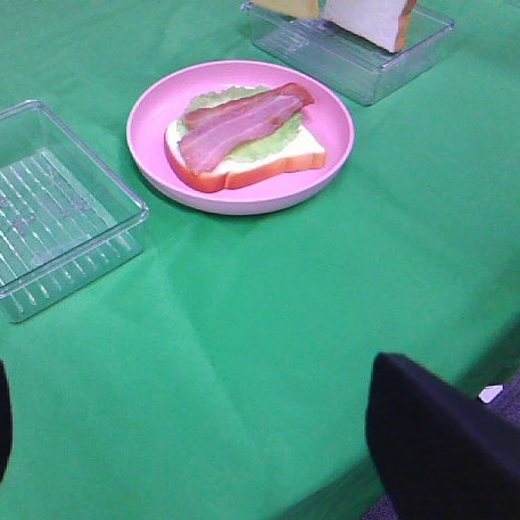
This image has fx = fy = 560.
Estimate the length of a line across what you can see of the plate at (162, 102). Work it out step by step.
Real size ≈ 20.7 cm
Edges: (126, 137), (353, 137)
Apparent size = 353 - 126 = 227 px
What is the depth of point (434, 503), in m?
0.095
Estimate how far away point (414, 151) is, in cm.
54.1
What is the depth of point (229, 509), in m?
0.336
